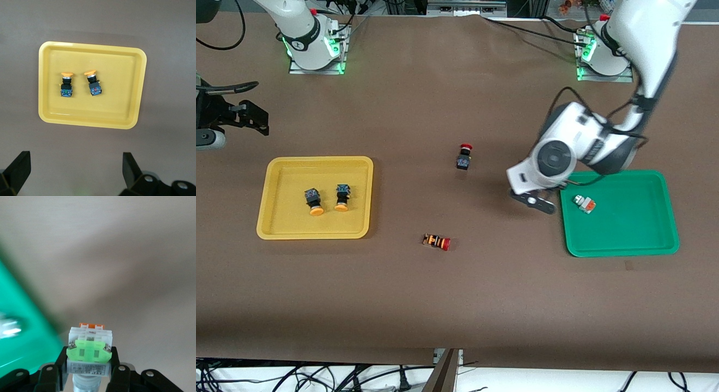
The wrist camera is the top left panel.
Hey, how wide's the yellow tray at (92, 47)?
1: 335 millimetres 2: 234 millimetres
1: 335 millimetres
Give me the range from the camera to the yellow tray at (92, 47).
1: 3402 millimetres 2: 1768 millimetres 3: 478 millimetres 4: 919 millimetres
3: 478 millimetres
